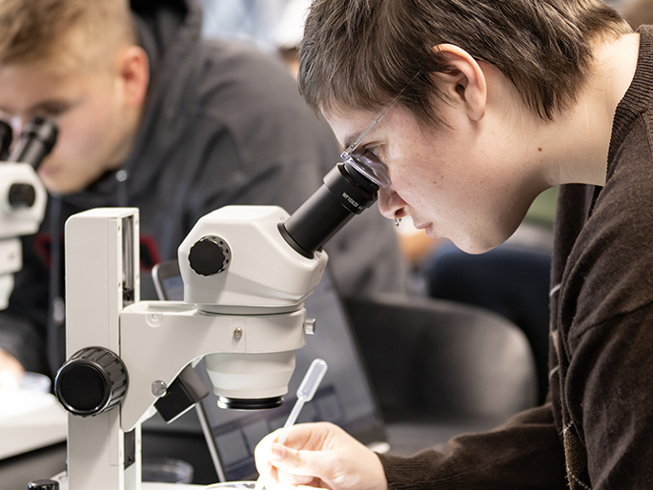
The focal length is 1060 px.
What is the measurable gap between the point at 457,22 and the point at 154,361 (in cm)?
45

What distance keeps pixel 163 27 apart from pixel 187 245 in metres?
1.18

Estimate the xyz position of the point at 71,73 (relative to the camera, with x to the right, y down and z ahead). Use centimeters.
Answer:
(-43, -29, 182)

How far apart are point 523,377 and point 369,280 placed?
0.47 metres

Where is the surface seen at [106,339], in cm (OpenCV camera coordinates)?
(-22, 10, 109)

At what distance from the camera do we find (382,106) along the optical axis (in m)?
1.00

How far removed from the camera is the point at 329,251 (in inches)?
81.4

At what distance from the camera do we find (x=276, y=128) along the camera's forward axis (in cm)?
202

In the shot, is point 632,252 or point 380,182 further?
point 380,182

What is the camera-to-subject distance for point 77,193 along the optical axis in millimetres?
2081

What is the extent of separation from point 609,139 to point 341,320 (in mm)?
698

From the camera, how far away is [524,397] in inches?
71.1

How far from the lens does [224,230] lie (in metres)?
1.03

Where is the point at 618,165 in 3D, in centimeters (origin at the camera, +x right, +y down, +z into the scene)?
(25, -7, 89)

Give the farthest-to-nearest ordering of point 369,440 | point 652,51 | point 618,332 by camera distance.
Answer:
point 369,440, point 652,51, point 618,332

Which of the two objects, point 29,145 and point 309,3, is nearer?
point 309,3

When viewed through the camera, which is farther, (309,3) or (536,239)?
(536,239)

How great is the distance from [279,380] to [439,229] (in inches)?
8.8

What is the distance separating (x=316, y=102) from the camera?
3.51 feet

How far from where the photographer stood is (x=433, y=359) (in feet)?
6.14

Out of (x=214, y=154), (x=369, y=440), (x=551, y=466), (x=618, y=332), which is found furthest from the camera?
(x=214, y=154)

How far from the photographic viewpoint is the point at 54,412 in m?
1.54

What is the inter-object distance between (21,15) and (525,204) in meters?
1.06
